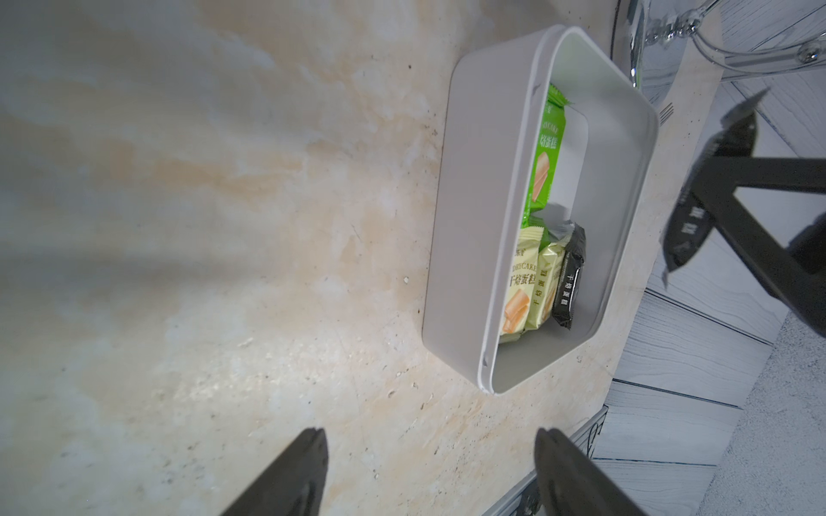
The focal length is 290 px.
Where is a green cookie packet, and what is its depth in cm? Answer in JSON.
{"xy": [552, 127], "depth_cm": 19.4}
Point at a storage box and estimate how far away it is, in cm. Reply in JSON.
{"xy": [503, 76], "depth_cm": 13.4}
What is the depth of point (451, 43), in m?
0.154
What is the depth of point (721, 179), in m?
0.119
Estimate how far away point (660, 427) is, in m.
0.640
